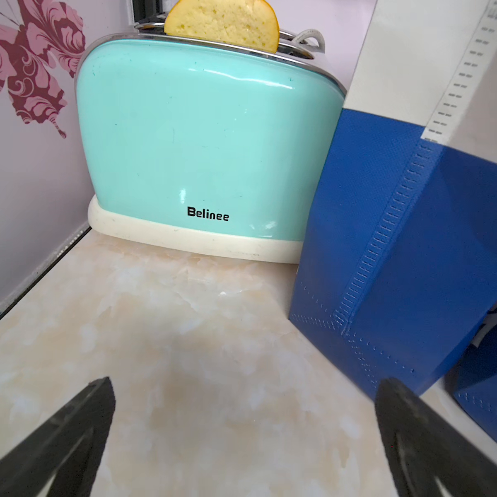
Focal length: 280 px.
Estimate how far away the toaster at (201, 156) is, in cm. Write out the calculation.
Actual size ~ 17.6 cm
Edge pixels: (191, 251), (215, 42)
Size in pixels = sqrt((215 - 191)**2 + (251 - 42)**2) = 210 px
Distance = focal length * actual size / size in pixels = 280 * 17.6 / 210 = 23.5 cm
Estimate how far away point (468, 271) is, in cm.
14.1
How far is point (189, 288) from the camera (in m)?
0.288
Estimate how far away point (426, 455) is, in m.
0.069
